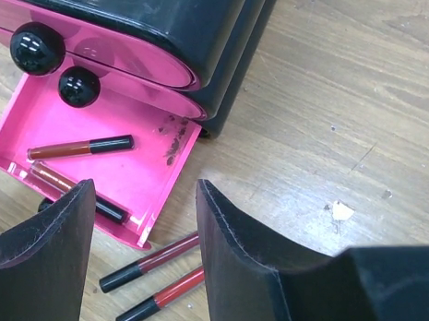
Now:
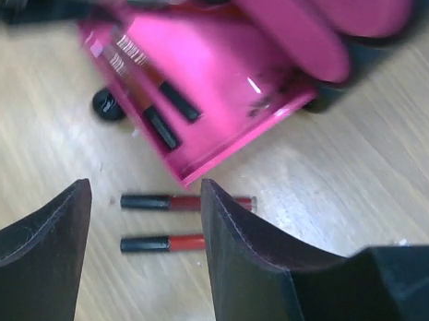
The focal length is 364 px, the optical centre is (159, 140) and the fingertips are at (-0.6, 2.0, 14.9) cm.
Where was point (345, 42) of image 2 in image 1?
[184, 91]
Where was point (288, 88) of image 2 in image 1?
[185, 128]
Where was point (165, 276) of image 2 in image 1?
out of view
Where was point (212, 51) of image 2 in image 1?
[115, 128]
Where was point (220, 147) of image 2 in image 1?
[153, 201]
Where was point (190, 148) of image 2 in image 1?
[134, 212]
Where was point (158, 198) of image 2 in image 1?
[130, 266]
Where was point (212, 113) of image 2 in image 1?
[139, 177]
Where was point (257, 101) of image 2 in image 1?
[168, 150]
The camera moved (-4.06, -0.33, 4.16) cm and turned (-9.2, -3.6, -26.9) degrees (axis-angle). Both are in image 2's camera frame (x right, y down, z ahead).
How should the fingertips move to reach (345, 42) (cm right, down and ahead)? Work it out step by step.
Same point in image 1: (184, 91)
Lens distortion: small
Corrected for the turn = (184, 91) rotated by (9.2, 3.6, 26.9) degrees = (242, 54)
Disparity in x = 242 - 345 = -103 px
Pixels from centre = 242 - 159 = 83 px
Depth = (focal length * move right - pixels from centre * move ahead) / disparity = (364 * (-4.06) - 83 * 4.16) / (-103) = (-1477.84 - 345.28) / (-103) = -1823.12 / (-103) = 17.7 cm
Right of the camera ≈ 9.2 cm
Down from the camera ≈ -4.8 cm
Offset = (right, down, depth) - fingertips = (9.2, -4.8, 17.7) - (-0.6, 2.0, 14.9) = (9.8, -6.8, 2.8) cm
Would closing now pinch that exact spot? no
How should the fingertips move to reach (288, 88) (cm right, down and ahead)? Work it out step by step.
Same point in image 1: (185, 128)
Lens distortion: small
Corrected for the turn = (185, 128) rotated by (9.2, 3.6, 26.9) degrees = (224, 89)
Disparity in x = 224 - 288 = -64 px
Pixels from centre = 224 - 159 = 65 px
Depth = (focal length * move right - pixels from centre * move ahead) / disparity = (364 * (-4.06) - 65 * 4.16) / (-64) = (-1477.84 - 270.4) / (-64) = -1748.24 / (-64) = 27.3 cm
Right of the camera = (x - centre x) * depth / focal length = (288 - 159) * 27.3 / 364 = 9.7 cm
Down from the camera = (y - centre y) * depth / focal length = (88 - 140) * 27.3 / 364 = -3.9 cm
Offset = (right, down, depth) - fingertips = (9.7, -3.9, 27.3) - (-0.6, 2.0, 14.9) = (10.3, -5.9, 12.4) cm
Would closing now pinch that exact spot? no
